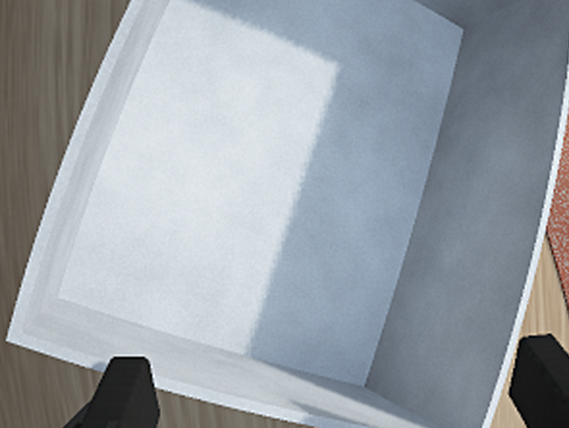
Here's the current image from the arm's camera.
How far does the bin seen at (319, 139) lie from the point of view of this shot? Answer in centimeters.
21.8
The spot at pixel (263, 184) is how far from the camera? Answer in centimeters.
21.0
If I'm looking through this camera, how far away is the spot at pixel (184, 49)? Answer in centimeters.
20.3
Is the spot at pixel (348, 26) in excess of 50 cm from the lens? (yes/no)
no
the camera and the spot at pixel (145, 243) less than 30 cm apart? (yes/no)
yes
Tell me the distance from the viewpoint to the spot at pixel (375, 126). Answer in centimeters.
22.7
